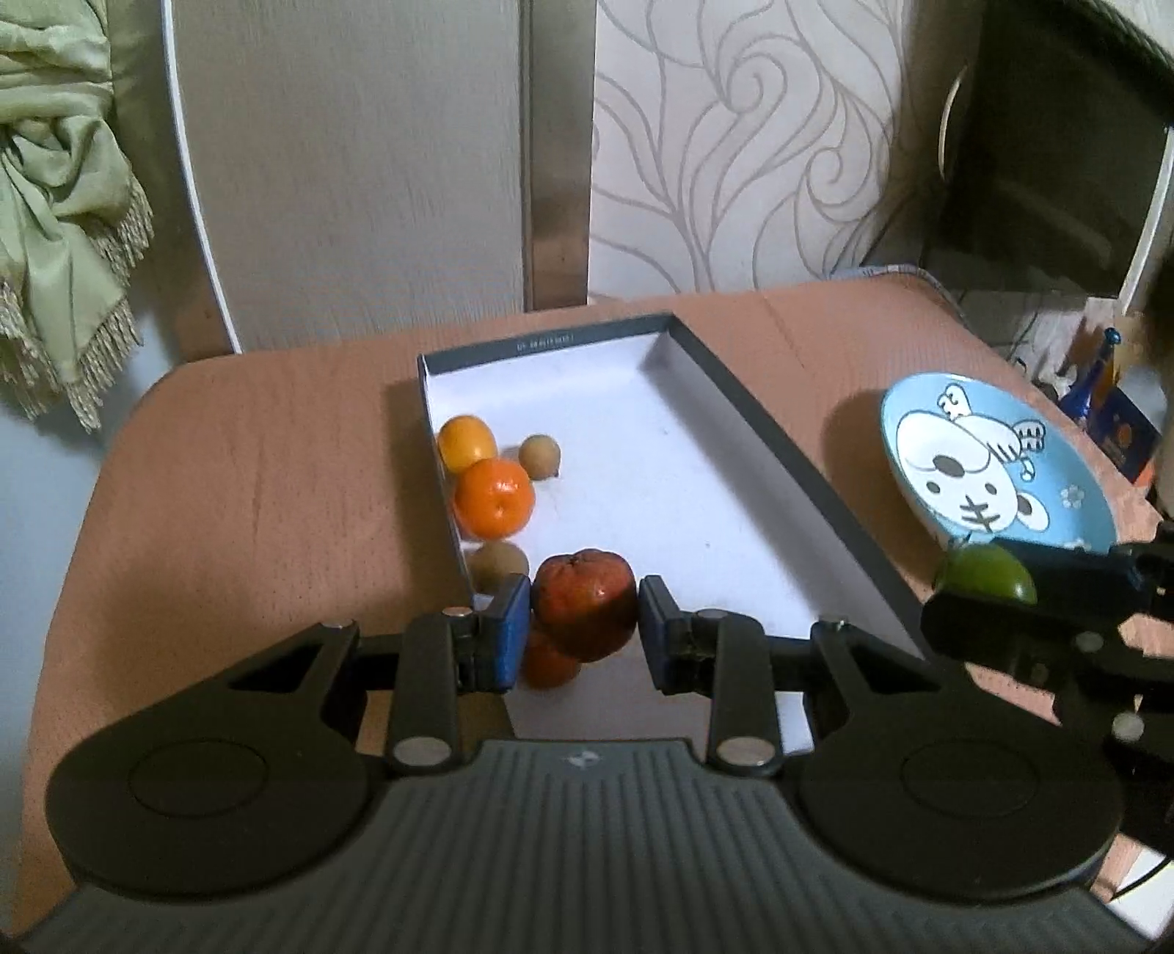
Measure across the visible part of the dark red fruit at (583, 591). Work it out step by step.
Physical size: about 3.2 cm
Endpoints: (581, 551), (588, 663)
Size in pixels = sqrt((588 - 581)^2 + (663 - 551)^2) = 112 px
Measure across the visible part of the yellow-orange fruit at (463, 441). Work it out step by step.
Physical size: about 3.0 cm
Endpoints: (438, 454), (489, 429)
Size in pixels = sqrt((489 - 438)^2 + (454 - 429)^2) = 57 px
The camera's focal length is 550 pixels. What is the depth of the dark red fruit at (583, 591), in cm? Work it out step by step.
Depth = focal length * physical size / size in pixels = 550 * 3.2 / 112 = 15.7 cm
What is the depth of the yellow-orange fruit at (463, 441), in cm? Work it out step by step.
Depth = focal length * physical size / size in pixels = 550 * 3.0 / 57 = 28.9 cm
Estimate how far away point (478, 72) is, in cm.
34.1
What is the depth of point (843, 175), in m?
0.548
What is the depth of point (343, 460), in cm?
30.8
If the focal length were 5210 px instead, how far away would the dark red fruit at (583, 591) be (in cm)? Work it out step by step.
Depth = focal length * physical size / size in pixels = 5210 * 3.2 / 112 = 148.9 cm
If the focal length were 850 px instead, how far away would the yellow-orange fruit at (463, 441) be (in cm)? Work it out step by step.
Depth = focal length * physical size / size in pixels = 850 * 3.0 / 57 = 44.7 cm
